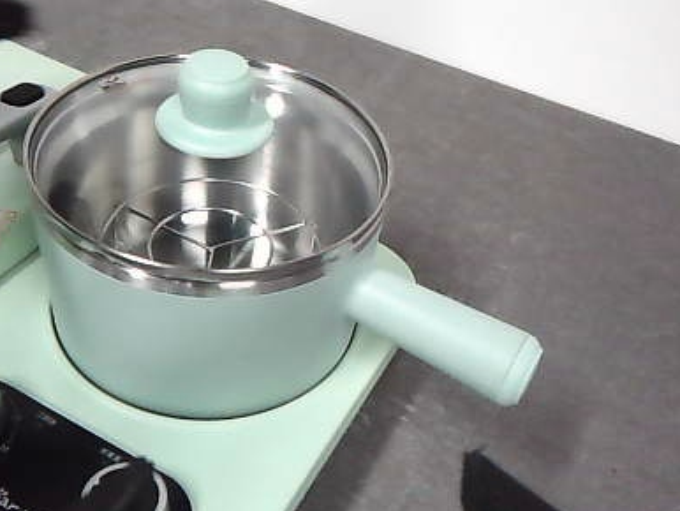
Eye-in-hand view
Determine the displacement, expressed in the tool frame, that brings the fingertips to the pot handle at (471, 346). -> 6.6 centimeters right, 6.5 centimeters down, 18.7 centimeters forward
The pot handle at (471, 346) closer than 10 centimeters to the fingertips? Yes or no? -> No
